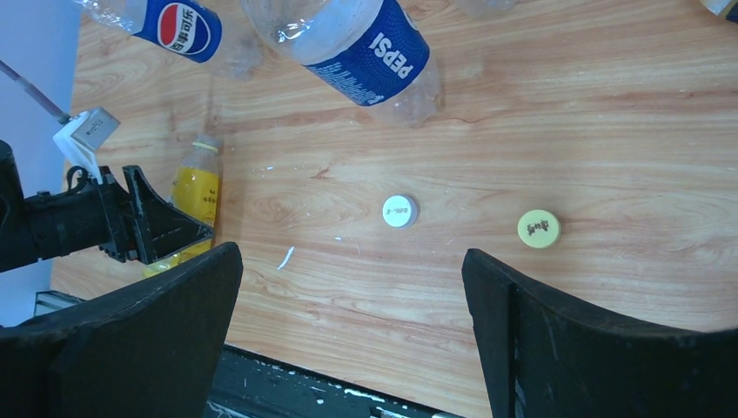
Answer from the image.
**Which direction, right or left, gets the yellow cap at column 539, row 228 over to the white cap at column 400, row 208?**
Left.

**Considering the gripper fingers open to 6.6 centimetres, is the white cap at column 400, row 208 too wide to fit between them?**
No.

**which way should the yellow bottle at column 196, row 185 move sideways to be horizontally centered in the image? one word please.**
Right.

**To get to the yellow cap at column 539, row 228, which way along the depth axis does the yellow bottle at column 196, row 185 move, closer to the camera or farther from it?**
Closer.

